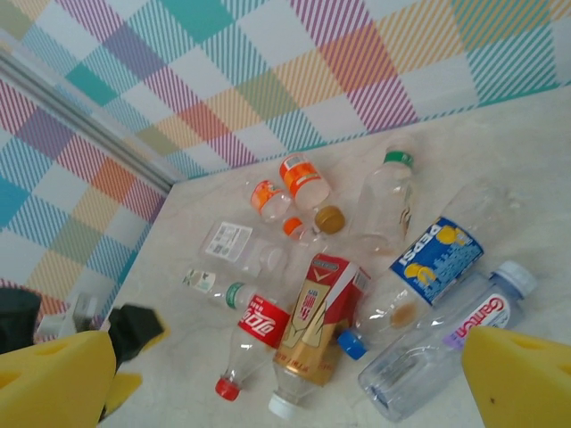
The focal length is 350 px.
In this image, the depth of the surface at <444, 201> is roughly 43.6 cm.
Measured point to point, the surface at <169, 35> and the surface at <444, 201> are 48.3 cm apart.
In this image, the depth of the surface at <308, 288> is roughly 40.7 cm.
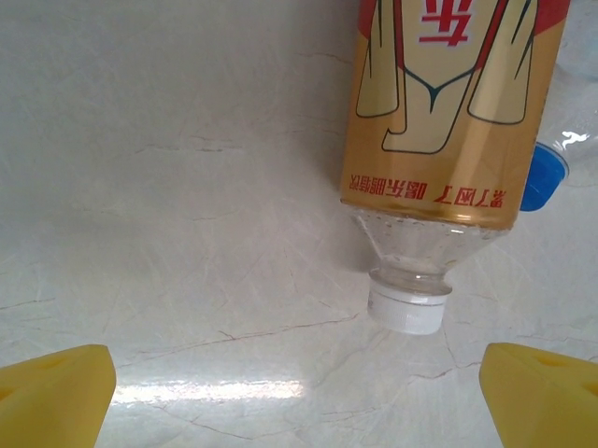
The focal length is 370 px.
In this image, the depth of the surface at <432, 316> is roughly 13.8 cm.
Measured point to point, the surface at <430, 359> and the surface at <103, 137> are 19.2 cm apart.
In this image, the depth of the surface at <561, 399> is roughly 6.7 cm.
